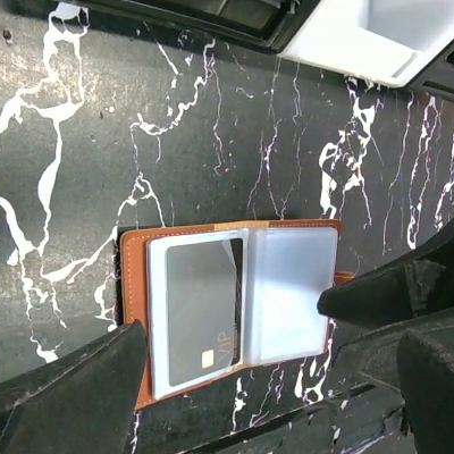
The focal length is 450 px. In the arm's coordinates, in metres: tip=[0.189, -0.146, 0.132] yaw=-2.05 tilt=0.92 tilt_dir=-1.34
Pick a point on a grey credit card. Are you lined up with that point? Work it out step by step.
Grey credit card: pixel (206, 269)
Spot straight below the gripper: (110, 260)
Error right in the image ≈ 0.051 m
Error up in the image ≈ -0.014 m
Image right, in the arm's axes = (cos(yaw), sin(yaw)) = (cos(-2.05), sin(-2.05)) = (-0.461, -0.887)
Image up, in the arm's axes = (-sin(yaw), cos(yaw)) = (0.887, -0.461)
Move = error right × image right + error up × image up = 0.051 × (-0.461, -0.887) + (-0.014) × (0.887, -0.461) = (-0.036, -0.039) m
Target = tip + move = (0.189, -0.146) + (-0.036, -0.039) = (0.153, -0.185) m
Distance to move = √((-0.036)² + (-0.039)²) = 0.053 m
Lined up (within 0.02 m)? 0.053 ≥ 0.02, so no
